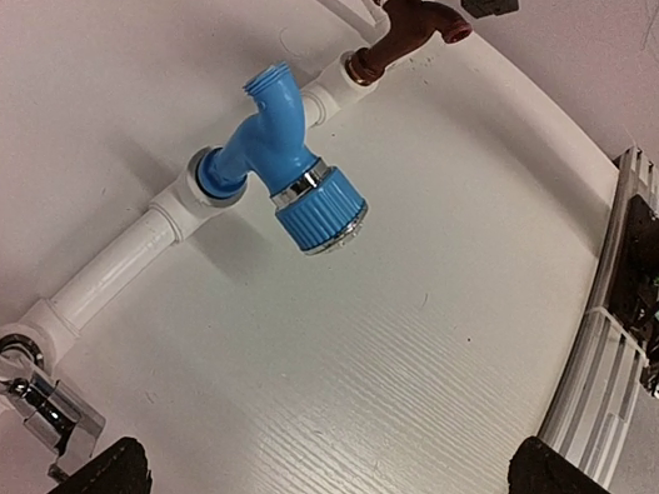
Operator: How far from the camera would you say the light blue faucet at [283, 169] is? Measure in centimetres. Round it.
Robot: 18
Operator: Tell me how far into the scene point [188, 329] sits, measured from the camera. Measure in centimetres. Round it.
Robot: 25
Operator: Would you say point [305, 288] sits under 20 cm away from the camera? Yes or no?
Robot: no
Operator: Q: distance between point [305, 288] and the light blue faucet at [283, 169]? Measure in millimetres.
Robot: 121
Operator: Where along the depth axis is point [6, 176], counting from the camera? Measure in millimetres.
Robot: 246
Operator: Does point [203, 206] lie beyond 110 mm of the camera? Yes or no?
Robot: yes
